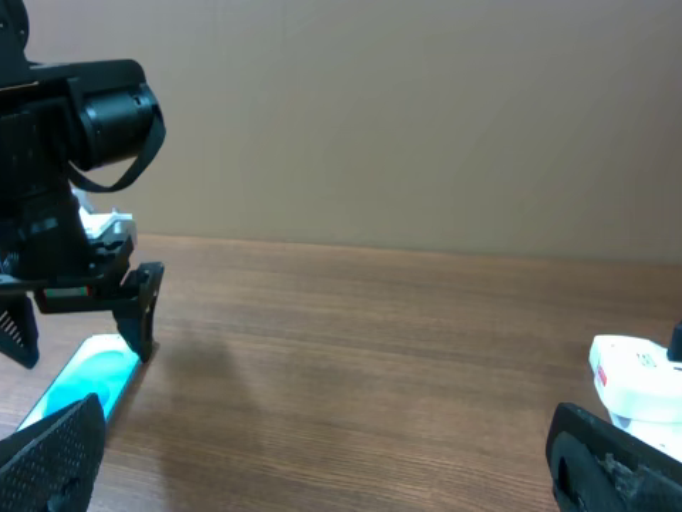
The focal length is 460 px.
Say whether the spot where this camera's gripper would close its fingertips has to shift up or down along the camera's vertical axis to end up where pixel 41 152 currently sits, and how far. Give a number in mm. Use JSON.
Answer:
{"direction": "up", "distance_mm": 97}

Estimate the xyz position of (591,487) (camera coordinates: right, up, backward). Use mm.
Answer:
(44, -41, -82)

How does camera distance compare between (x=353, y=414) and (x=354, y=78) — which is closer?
(x=353, y=414)

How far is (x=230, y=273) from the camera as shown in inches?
22.82

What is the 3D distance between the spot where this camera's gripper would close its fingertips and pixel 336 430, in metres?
0.263

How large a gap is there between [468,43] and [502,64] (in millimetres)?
45

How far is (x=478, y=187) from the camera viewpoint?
58.1 centimetres

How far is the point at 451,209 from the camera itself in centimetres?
60.0

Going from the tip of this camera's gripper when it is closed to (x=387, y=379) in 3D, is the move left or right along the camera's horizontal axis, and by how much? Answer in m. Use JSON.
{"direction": "right", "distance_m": 0.042}

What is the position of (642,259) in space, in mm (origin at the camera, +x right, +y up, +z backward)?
(373, -4, -577)

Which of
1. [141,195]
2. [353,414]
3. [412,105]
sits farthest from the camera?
[141,195]

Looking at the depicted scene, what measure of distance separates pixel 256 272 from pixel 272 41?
28.3cm

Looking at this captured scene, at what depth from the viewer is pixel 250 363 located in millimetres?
413

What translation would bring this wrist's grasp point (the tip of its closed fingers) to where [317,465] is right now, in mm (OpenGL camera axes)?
(-13, -108, -217)

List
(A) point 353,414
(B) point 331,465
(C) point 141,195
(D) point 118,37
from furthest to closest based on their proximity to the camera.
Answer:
(C) point 141,195 → (D) point 118,37 → (A) point 353,414 → (B) point 331,465

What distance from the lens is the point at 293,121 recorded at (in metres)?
0.592

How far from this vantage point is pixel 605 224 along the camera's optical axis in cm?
56.8

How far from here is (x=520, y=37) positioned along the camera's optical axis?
50.3cm

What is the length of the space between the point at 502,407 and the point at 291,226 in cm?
39.0

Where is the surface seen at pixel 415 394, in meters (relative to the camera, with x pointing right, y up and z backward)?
(0.060, -0.111, -0.373)

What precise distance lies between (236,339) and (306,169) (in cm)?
26.4

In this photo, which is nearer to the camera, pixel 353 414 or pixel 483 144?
pixel 353 414

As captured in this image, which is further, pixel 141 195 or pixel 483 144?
pixel 141 195

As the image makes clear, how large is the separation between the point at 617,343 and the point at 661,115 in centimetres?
28.6

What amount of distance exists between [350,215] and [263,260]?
0.132 m

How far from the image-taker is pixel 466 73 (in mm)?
528

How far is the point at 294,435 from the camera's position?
1.102ft
